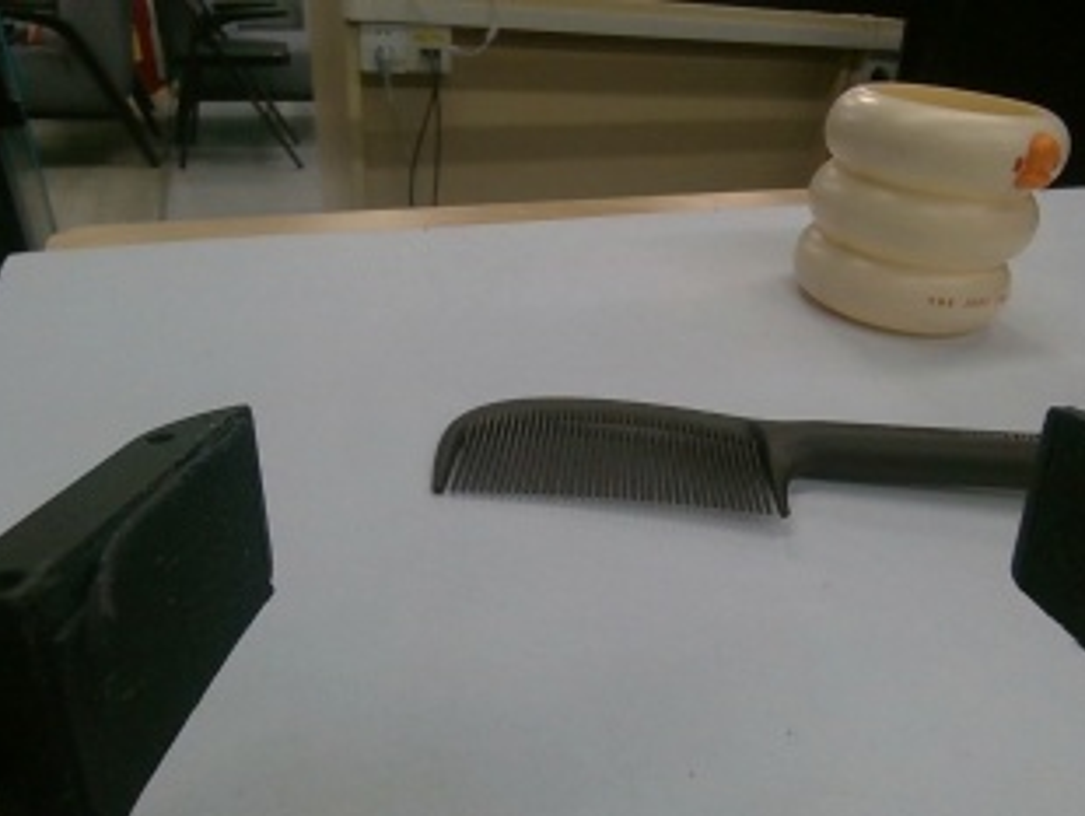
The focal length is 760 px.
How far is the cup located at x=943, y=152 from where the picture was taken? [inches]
Roughly 12.3 inches.
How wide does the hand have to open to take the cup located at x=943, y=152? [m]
0.097 meters, roughly.
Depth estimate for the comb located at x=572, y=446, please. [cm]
I'd say 24.8 centimeters.
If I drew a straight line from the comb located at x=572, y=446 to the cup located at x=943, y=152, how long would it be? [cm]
Close to 20.7 centimeters.
